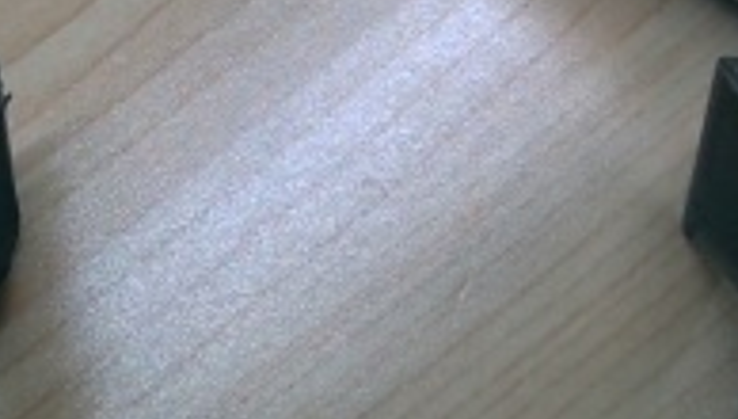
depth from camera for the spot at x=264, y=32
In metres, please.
0.110
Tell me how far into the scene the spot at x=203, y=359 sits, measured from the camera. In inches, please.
3.8
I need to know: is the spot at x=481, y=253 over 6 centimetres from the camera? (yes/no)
yes
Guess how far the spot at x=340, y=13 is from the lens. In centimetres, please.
11.3
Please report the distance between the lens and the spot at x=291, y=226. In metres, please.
0.103
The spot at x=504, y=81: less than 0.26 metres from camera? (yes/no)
yes
